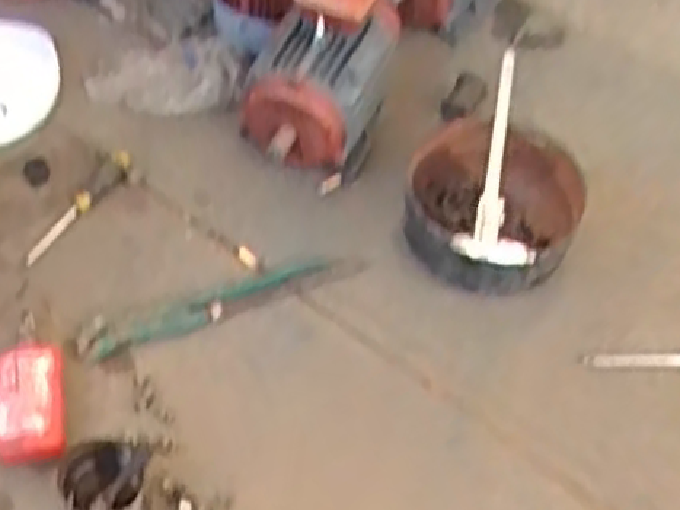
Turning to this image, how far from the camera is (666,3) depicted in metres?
2.126

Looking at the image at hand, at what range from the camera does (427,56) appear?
1.892 metres

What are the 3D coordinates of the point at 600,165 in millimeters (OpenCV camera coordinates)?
(394, -136, 1699)

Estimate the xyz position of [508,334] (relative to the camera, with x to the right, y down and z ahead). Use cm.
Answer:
(22.8, 10.7, 151.8)

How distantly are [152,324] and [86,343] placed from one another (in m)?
0.089

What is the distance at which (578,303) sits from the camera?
5.088 ft

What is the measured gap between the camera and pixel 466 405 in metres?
1.453

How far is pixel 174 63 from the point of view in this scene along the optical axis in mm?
1787

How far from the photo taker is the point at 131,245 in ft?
5.195

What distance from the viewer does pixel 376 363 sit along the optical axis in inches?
58.20

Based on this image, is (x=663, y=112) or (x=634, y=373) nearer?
(x=634, y=373)

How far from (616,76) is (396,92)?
1.211 feet

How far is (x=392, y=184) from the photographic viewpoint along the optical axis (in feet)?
5.525

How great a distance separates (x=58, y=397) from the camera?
1383 mm

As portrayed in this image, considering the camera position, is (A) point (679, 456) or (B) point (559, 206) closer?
(A) point (679, 456)

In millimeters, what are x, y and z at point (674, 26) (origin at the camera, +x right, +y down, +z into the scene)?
(612, -417, 2049)

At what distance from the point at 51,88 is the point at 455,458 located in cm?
83.9

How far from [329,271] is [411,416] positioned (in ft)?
0.783

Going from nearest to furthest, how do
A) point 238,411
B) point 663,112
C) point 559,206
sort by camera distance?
point 238,411 < point 559,206 < point 663,112

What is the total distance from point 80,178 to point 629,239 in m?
0.798

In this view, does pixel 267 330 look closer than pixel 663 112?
Yes

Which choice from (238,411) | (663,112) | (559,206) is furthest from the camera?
(663,112)

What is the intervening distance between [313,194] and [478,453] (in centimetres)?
47.9
